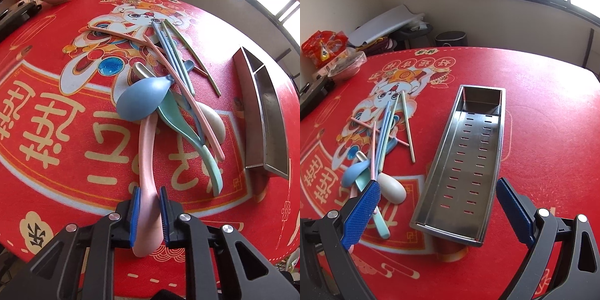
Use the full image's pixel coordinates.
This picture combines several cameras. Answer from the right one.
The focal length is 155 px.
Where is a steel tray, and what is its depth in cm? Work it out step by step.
Position in the image: (500, 130)
Endpoints: (435, 153), (498, 170)
Apparent size = √((498 - 435)² + (170 - 153)²) = 65 px
Actual size ≈ 9.5 cm
Distance from the camera = focal length · actual size / apparent size = 155 · 9.5 / 65 = 22.7 cm
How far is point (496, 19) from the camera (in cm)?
82.2
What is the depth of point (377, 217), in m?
0.216
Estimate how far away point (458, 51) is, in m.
0.497
